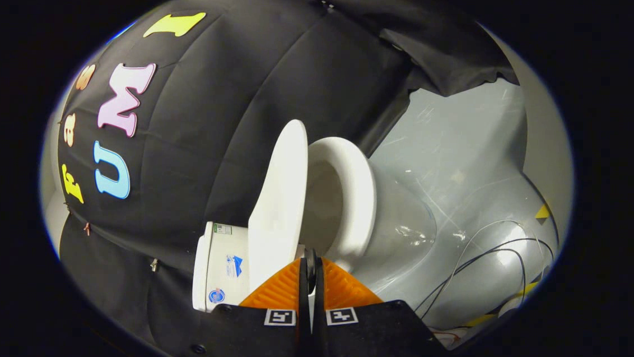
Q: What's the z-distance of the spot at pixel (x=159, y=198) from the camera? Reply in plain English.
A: Roughly 0.645 meters.
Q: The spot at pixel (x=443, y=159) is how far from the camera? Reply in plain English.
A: The spot at pixel (x=443, y=159) sits about 0.567 meters away.
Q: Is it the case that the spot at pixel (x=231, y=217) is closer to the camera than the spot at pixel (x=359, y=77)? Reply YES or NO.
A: NO
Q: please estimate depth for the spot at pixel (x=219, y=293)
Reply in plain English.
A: Around 0.333 meters.
